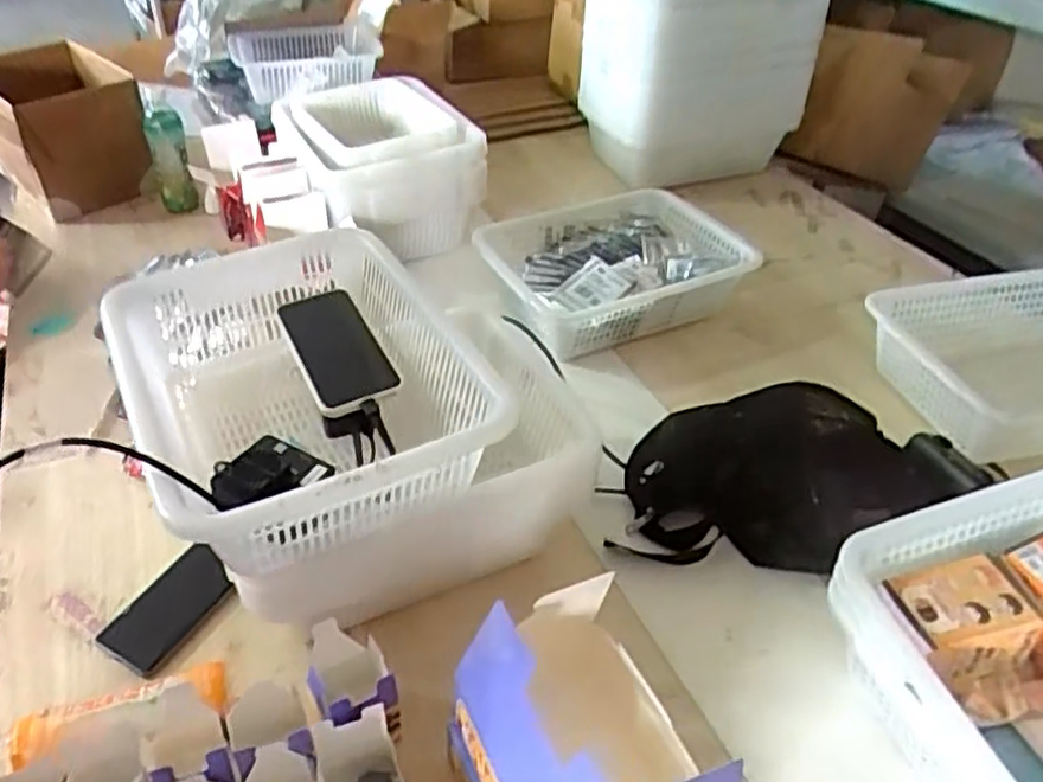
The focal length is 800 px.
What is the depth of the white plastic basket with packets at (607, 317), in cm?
117.7
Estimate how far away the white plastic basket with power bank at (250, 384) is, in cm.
71.1
